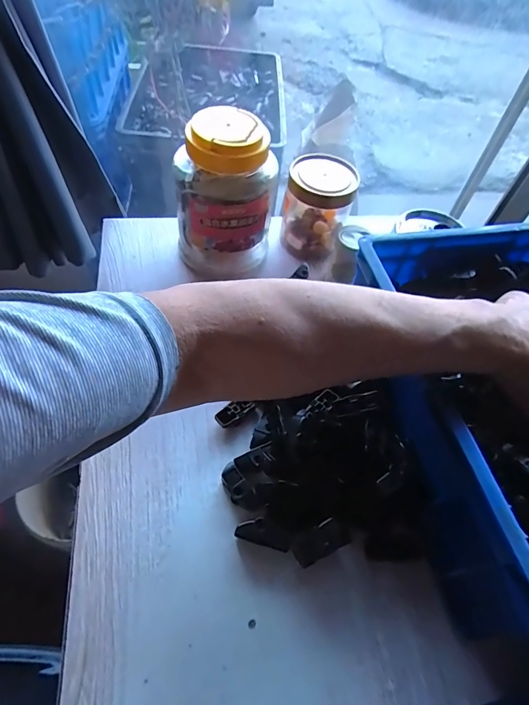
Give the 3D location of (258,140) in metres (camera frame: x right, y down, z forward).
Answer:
(-0.006, -0.216, 0.410)

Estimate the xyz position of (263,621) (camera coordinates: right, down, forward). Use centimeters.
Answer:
(-0.1, 21.3, 31.9)

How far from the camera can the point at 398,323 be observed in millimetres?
274

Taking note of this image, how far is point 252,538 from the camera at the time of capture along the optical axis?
13.40 inches

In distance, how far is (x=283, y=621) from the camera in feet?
1.050

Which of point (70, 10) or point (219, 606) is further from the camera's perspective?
point (70, 10)

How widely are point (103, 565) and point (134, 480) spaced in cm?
7.0

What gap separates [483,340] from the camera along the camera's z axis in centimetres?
27.7

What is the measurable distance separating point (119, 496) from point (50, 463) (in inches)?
6.68

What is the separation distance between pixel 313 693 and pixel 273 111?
51.48 inches

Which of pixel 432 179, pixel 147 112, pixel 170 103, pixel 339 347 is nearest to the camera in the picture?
pixel 339 347

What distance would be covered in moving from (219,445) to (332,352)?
0.601ft

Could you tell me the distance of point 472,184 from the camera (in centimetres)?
77.0

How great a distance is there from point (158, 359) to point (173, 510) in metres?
0.192

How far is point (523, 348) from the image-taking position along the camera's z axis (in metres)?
0.281

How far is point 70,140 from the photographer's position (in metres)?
0.551

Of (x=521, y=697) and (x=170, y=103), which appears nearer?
(x=521, y=697)

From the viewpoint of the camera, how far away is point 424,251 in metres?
0.416

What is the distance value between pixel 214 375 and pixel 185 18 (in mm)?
761

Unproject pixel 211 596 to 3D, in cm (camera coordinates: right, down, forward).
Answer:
(-4.2, 19.7, 32.5)

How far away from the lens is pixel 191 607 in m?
0.319

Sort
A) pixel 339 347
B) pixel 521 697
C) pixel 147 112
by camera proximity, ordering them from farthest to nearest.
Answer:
pixel 147 112, pixel 521 697, pixel 339 347

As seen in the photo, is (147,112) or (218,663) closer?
(218,663)
